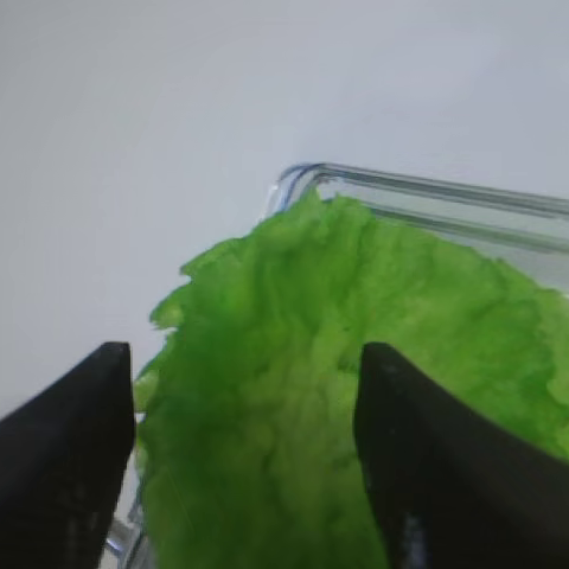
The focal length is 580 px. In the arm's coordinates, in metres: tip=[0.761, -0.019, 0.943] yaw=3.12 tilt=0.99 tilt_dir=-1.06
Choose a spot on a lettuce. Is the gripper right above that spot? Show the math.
Lettuce: pixel (251, 474)
Spot straight below the gripper: (425, 440)
Offset right in the image: about -0.020 m
Offset up in the image: about -0.014 m
Image right, in the arm's axes = (cos(yaw), sin(yaw)) = (cos(3.12), sin(3.12)) = (-1.000, 0.022)
Image up, in the arm's axes = (-sin(yaw), cos(yaw)) = (-0.022, -1.000)
Move = offset right * image right + offset up * image up = -0.020 * (-1.000, 0.022) + (-0.014) * (-0.022, -1.000) = (0.020, 0.014) m
New position = tip + move = (0.761, -0.019) + (0.020, 0.014) = (0.781, -0.005) m
Distance to move = sqrt(0.020^2 + 0.014^2) = 0.024 m
Lined up (within 0.02 m)? 0.024 >= 0.02, so no
